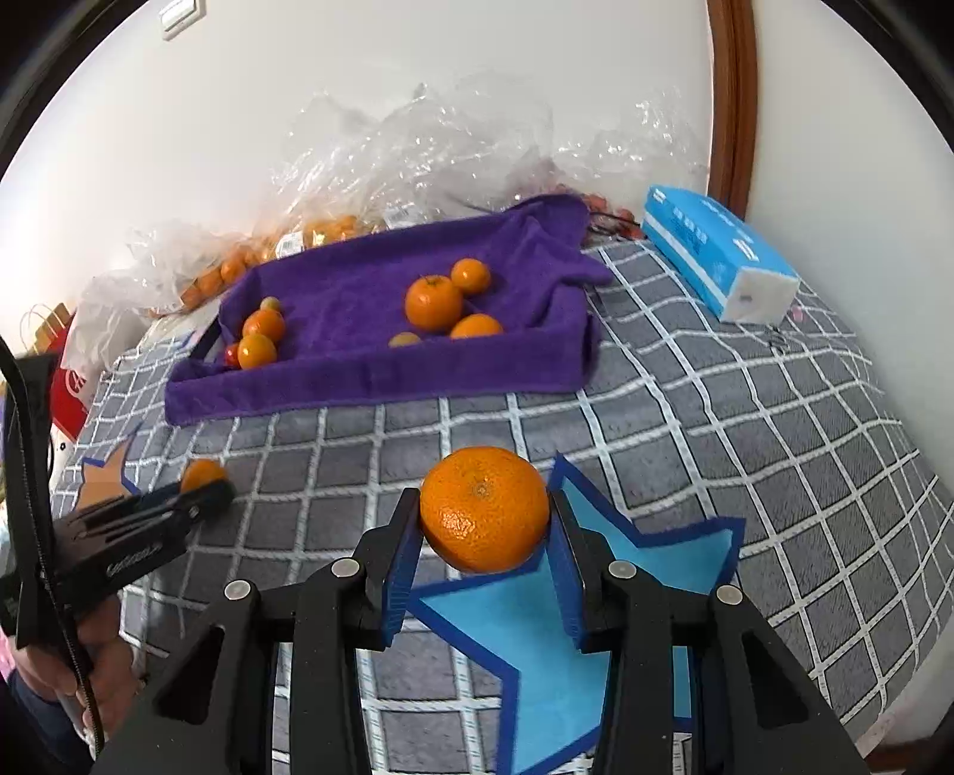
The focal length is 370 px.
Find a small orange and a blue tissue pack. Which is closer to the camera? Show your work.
Small orange: at (485, 504), depth ≈ 9.9 cm
Blue tissue pack: at (740, 275), depth ≈ 20.5 cm
Comparison: 9.9 < 20.5
Answer: small orange
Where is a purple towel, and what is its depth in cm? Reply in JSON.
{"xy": [343, 294], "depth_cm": 33.0}
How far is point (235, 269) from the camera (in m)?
0.42
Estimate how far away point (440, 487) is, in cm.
10.5
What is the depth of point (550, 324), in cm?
23.5
